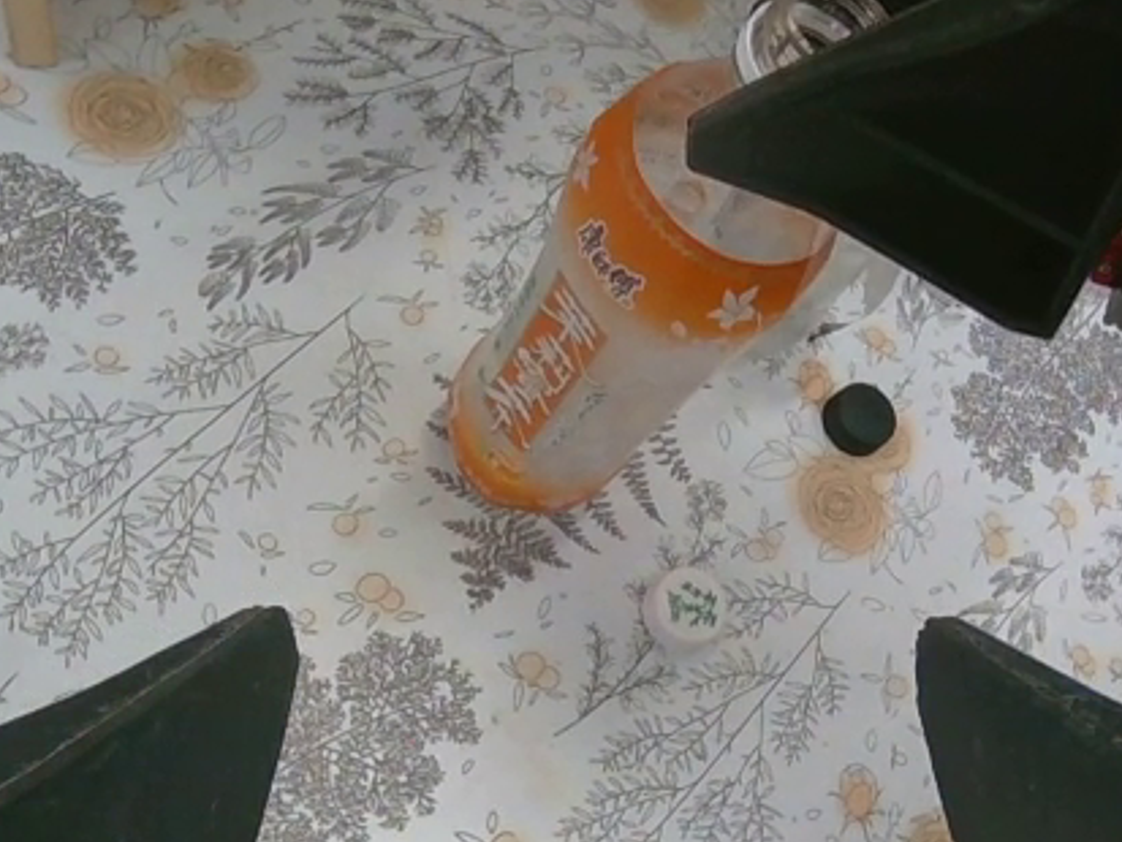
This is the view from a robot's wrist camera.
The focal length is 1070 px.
[request] If a radar at the camera scanned the scene, which of the orange bottle at (666, 267) or the black cap at (859, 419) would give the shorter echo delay?
Options: the orange bottle | the black cap
[reply] the orange bottle
[request] A gripper sweeps horizontally across the image from the left edge to the right edge. Which does it pass first, the orange bottle at (666, 267) or the black cap at (859, 419)?
Options: the black cap | the orange bottle
[reply] the orange bottle
[request] Assuming identical actual sizes, which would cover more pixels: the black cap at (859, 419) or the orange bottle at (666, 267)?
Options: the orange bottle | the black cap
[reply] the orange bottle
